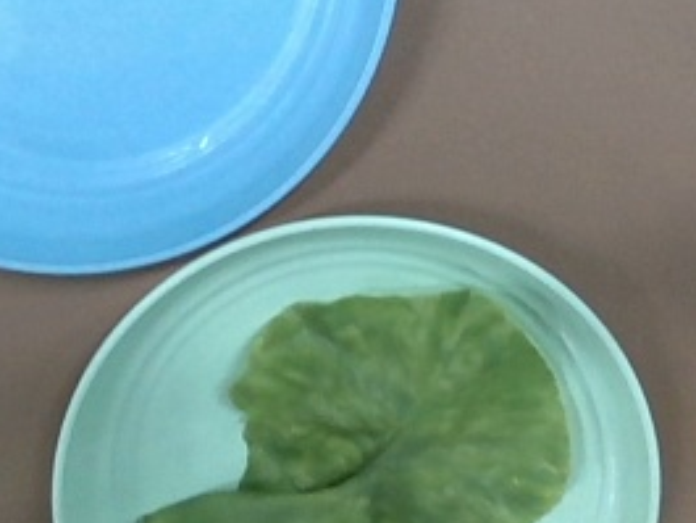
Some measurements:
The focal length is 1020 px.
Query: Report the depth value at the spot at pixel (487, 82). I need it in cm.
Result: 32.2 cm
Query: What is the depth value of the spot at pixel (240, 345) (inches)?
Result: 13.3 in
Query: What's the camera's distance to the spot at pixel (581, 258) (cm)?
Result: 33.6 cm
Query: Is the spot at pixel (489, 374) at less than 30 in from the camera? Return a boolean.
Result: true
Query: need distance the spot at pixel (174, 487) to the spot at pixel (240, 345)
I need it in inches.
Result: 2.2 in
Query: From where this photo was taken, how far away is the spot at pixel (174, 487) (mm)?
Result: 350 mm
